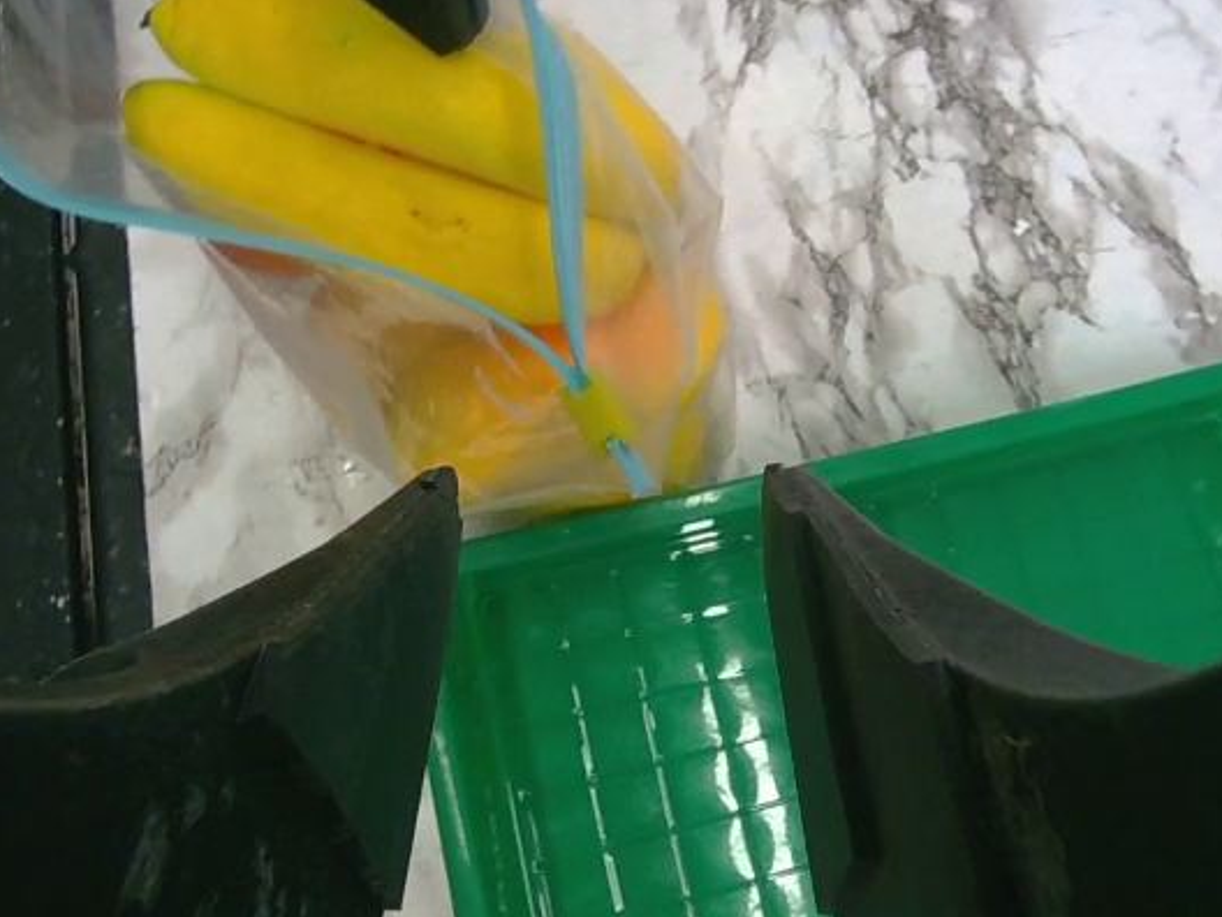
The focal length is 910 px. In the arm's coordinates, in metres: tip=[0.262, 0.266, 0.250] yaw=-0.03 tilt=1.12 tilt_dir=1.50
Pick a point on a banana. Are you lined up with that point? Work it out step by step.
Banana: at (255, 167)
Where the gripper would land if lowered vertically: (604, 556)
Offset right in the picture ≈ -0.089 m
Offset up in the picture ≈ 0.089 m
Picture right, in the arm's axes = (cos(yaw), sin(yaw)) = (cos(-0.03), sin(-0.03)) = (1.000, -0.030)
Picture up, in the arm's axes = (-sin(yaw), cos(yaw)) = (0.030, 1.000)
Move = offset right × picture right + offset up × picture up = -0.089 × (1.000, -0.030) + 0.089 × (0.030, 1.000) = (-0.086, 0.092) m
Target = tip + move = (0.262, 0.266) + (-0.086, 0.092) = (0.176, 0.358) m
Length of the move = √((-0.086)² + 0.092²) = 0.126 m
Lined up (within 0.02 m)? 0.126 ≥ 0.02, so no
